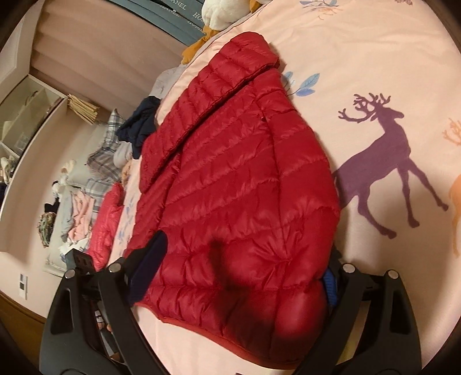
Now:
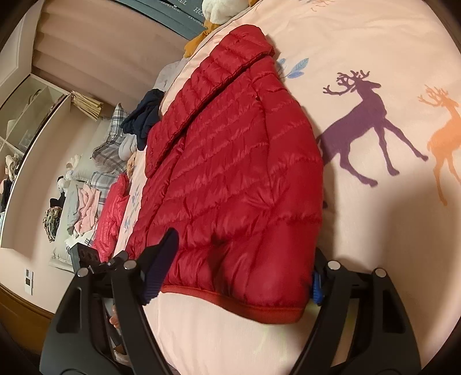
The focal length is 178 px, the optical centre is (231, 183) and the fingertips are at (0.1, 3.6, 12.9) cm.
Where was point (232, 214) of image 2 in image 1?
[238, 263]
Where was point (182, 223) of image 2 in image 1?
[180, 258]
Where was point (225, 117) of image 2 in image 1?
[226, 138]
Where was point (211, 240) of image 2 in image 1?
[214, 283]
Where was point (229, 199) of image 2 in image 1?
[233, 242]
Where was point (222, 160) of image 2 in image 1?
[223, 190]
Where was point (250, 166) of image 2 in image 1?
[258, 207]
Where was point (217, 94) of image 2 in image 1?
[216, 109]
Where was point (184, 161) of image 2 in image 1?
[181, 183]
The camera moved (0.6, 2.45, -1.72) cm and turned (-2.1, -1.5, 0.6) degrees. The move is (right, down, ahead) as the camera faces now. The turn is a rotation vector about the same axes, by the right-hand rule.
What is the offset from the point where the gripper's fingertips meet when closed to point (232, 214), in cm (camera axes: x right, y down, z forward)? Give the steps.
Match in image 1: (238, 263)
Lens distortion: too large to triangulate
Estimated depth ≈ 12.4 cm
Right of the camera = (x - centre x) * depth / focal length = (232 - 231) * 12.4 / 178 = 0.1 cm
Down from the camera = (y - centre y) * depth / focal length = (214 - 183) * 12.4 / 178 = 2.2 cm
Offset = (right, down, depth) - fingertips = (0.1, 2.2, 12.4) - (0.1, 3.6, 12.9) = (0.0, -1.4, -0.5) cm
If I closed now, would that point be between the fingertips? maybe
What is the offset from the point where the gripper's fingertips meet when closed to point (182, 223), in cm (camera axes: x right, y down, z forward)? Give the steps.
Match in image 1: (180, 258)
Lens distortion: too large to triangulate
Estimated depth ≈ 17.5 cm
Right of the camera ≈ -5.0 cm
Down from the camera ≈ 4.2 cm
Offset = (right, down, depth) - fingertips = (-5.0, 4.2, 17.5) - (0.1, 3.6, 12.9) = (-5.1, 0.6, 4.6) cm
If I closed now, would that point be between the fingertips? no
